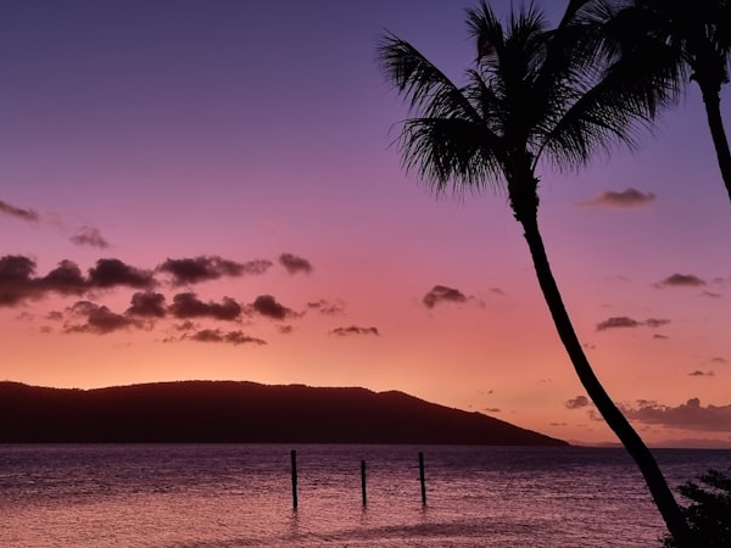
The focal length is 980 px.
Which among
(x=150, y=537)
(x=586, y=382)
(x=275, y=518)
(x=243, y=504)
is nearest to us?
(x=586, y=382)

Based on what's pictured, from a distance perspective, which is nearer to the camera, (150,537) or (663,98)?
(663,98)

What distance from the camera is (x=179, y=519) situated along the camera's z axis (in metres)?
51.2

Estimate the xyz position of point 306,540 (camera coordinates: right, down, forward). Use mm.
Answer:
(-2563, 11511, 42473)

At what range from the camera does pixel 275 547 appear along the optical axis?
129ft

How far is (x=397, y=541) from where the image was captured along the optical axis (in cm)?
4129

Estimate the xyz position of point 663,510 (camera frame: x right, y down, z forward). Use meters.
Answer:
(4.75, 3.80, 16.25)

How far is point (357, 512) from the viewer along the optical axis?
190 ft

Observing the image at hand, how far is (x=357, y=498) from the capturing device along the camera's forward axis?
69858 mm

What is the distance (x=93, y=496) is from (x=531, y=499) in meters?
31.0

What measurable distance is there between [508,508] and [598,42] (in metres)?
46.1

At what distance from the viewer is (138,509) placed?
189ft

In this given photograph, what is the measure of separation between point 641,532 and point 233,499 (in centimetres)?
3186

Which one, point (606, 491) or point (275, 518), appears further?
point (606, 491)

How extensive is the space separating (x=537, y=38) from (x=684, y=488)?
8721mm

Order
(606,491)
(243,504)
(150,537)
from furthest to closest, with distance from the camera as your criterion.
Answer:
(606,491) → (243,504) → (150,537)

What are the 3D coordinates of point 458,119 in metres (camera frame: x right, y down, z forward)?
(1.66, -2.77, 17.88)

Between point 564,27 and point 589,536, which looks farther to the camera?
point 589,536

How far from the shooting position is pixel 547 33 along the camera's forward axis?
17865 mm

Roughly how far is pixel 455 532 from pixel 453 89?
30.4 meters

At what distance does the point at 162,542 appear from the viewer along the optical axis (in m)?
40.4

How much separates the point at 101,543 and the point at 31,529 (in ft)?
25.4

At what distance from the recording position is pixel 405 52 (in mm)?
18186
